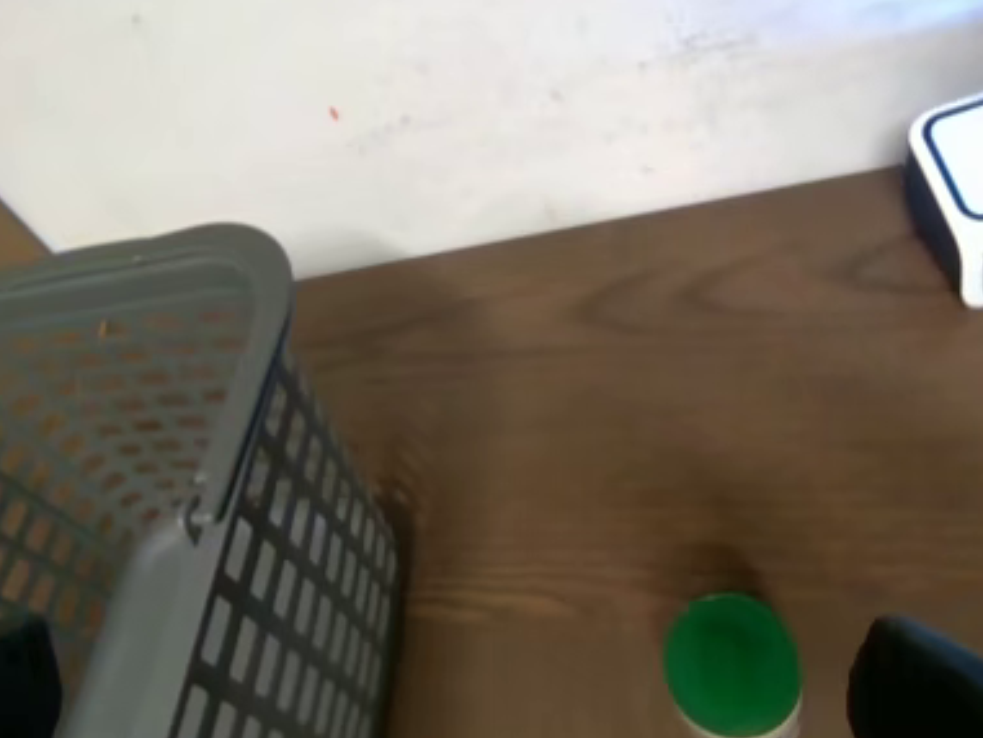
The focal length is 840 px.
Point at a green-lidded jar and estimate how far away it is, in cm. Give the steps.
Position in the image: (731, 648)
Opposite edges: (680, 706), (795, 648)
Span in pixels = sqrt((795 - 680)^2 + (706 - 648)^2) = 129 px
Actual span ≈ 6.4 cm
Distance from the camera = focal length * actual span / span in pixels = 840 * 6.4 / 129 = 41.7 cm
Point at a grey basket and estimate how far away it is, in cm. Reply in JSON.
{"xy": [70, 463], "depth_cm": 58.2}
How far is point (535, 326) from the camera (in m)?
0.687
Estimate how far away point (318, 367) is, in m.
0.746
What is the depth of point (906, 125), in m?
0.630
